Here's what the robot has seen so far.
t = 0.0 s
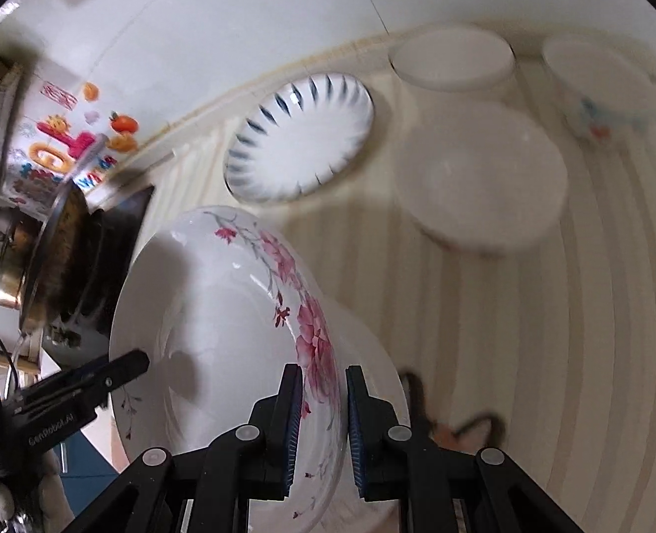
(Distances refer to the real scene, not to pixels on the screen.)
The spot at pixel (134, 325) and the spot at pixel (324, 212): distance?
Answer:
0.178 m
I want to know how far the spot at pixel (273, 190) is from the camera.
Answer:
0.296 m
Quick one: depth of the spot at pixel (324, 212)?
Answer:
0.266 m
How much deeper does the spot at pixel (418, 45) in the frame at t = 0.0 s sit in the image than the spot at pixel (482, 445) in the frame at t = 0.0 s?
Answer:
0.092 m
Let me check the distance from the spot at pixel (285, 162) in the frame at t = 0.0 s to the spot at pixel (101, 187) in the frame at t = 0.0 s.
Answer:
0.551 m
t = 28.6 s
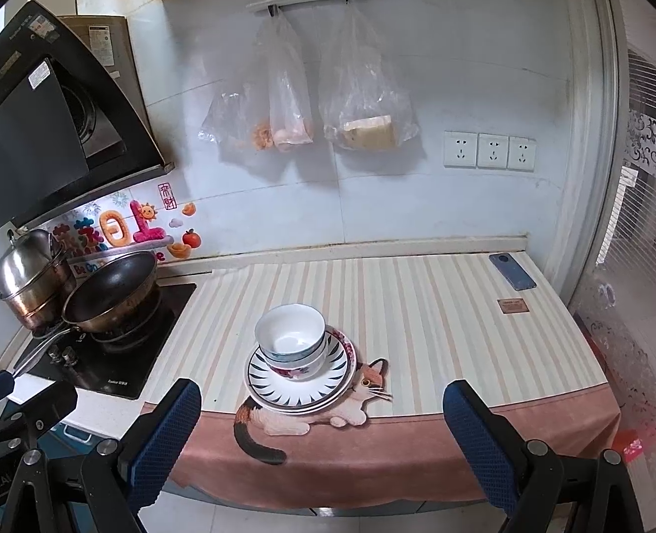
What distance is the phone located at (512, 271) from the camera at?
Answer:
0.675 m
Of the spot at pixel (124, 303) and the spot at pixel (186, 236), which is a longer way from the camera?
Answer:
the spot at pixel (186, 236)
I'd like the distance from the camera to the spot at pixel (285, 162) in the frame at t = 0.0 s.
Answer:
0.306 m
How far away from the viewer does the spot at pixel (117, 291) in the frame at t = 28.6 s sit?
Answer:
0.687 m
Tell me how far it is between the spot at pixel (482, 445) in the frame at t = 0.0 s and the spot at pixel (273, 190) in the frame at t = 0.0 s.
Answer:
0.281 m
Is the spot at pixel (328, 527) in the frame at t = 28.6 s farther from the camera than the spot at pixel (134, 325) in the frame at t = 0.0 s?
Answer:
yes
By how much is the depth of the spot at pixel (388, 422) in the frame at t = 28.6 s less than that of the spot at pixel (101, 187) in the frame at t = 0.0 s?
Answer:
0.137 m
